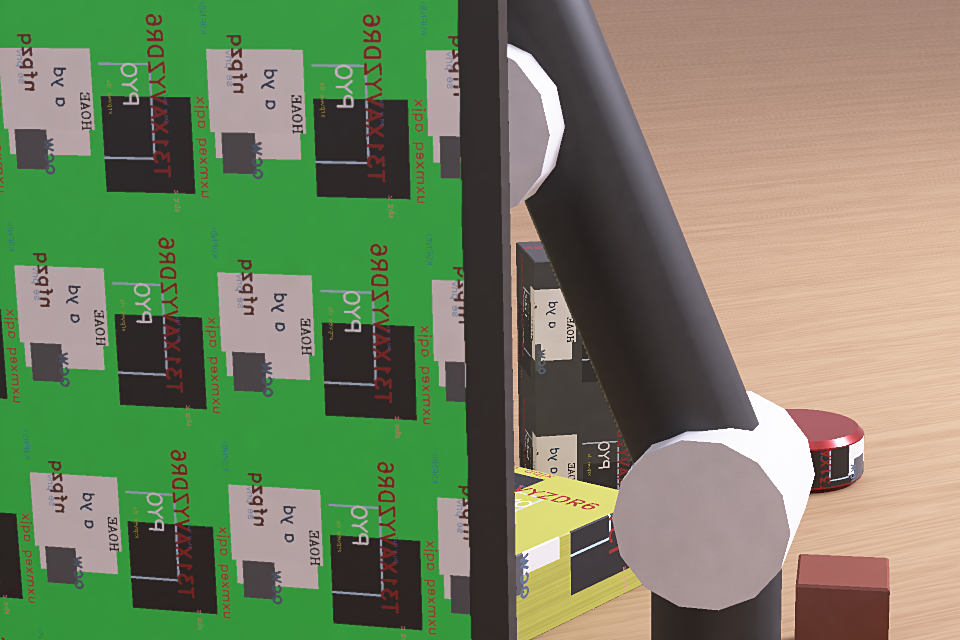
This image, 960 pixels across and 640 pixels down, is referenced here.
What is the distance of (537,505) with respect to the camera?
3.690ft

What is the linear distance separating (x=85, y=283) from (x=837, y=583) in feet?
2.041

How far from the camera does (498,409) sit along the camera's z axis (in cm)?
45.2

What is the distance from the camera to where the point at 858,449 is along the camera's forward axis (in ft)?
4.275

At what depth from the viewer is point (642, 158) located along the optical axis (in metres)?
0.768

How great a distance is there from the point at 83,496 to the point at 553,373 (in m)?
0.785

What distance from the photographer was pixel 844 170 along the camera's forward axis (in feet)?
8.314

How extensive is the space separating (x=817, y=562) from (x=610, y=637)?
0.385 ft

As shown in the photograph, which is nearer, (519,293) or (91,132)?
(91,132)

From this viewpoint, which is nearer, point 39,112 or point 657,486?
point 39,112

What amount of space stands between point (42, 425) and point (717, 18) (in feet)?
14.148

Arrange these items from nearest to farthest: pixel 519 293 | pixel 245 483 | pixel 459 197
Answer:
pixel 459 197 → pixel 245 483 → pixel 519 293

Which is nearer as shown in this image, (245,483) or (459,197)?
(459,197)

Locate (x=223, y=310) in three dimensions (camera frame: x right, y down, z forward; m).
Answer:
(-0.059, -0.002, 0.462)

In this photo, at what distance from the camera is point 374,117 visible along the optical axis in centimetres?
44.2

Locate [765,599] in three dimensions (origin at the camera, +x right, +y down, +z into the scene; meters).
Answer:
(0.112, 0.110, 0.788)

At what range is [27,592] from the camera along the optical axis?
492 millimetres

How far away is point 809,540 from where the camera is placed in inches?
47.61

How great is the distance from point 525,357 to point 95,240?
82.8 centimetres

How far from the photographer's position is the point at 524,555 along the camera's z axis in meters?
1.052

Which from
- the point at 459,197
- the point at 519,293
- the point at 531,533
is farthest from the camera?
the point at 519,293

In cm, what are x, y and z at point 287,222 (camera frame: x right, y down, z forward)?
(-4.3, -2.2, 45.3)

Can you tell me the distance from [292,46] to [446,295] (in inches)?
2.54
